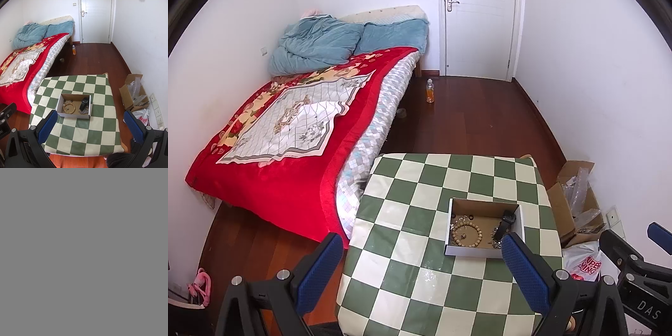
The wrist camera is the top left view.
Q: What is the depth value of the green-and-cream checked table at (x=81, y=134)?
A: 35.6cm
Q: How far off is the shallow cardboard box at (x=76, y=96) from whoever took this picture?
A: 45.5cm
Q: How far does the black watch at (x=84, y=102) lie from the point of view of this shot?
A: 42.2cm
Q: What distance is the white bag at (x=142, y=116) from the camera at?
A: 54.3cm
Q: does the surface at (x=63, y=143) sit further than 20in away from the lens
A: no
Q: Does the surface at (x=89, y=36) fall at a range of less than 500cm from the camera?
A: yes
